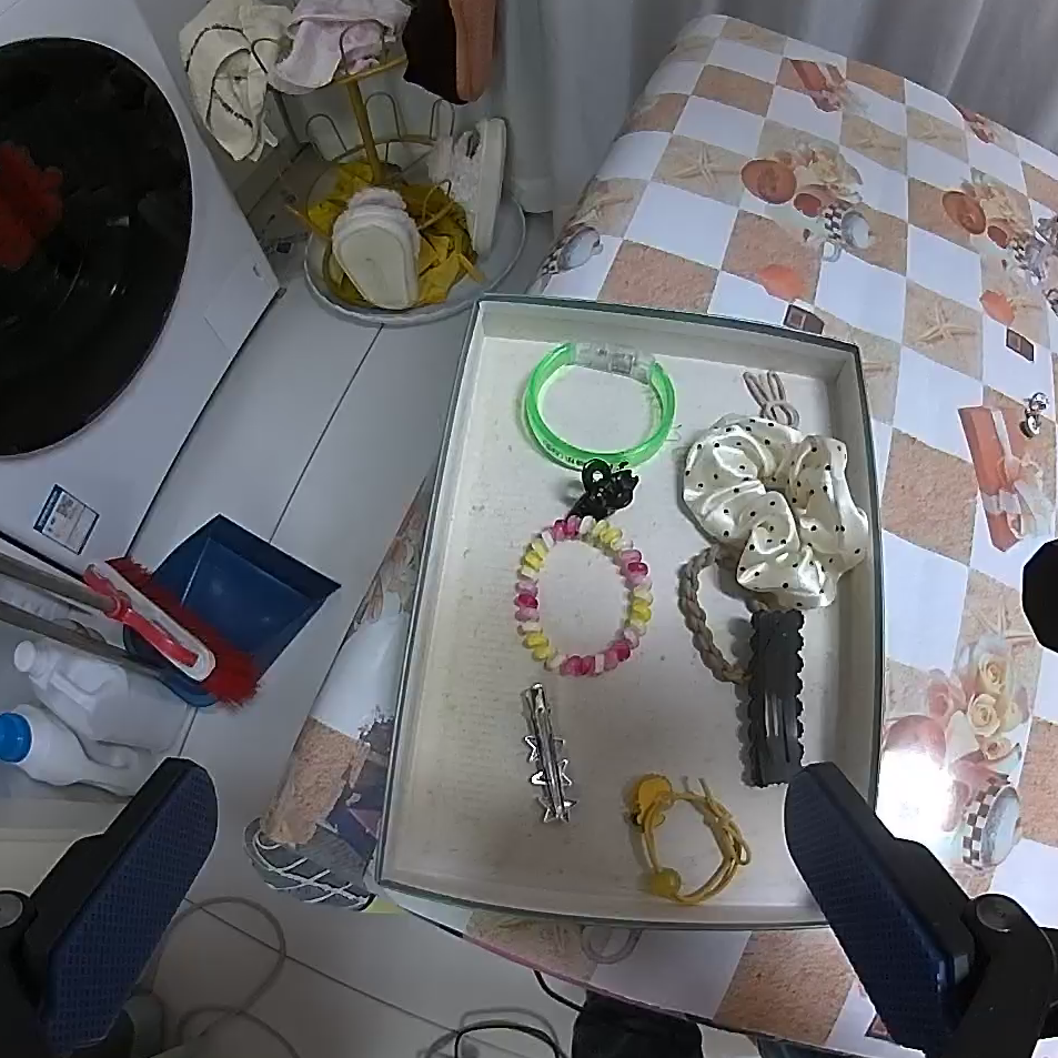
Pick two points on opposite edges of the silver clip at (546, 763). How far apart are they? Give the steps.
True span ≈ 6.3 cm
Endpoints: (533, 684), (556, 821)
Apparent span = √((556 − 533)² + (821 − 684)²) = 139 px
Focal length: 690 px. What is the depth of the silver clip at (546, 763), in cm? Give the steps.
Depth = focal length × true span / apparent span = 690 × 6.3 / 139 = 31.3 cm
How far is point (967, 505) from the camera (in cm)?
32.7
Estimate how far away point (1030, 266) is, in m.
0.38
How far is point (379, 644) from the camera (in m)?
0.33
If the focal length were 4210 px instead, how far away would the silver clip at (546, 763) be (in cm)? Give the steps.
Depth = focal length × true span / apparent span = 4210 × 6.3 / 139 = 190.8 cm
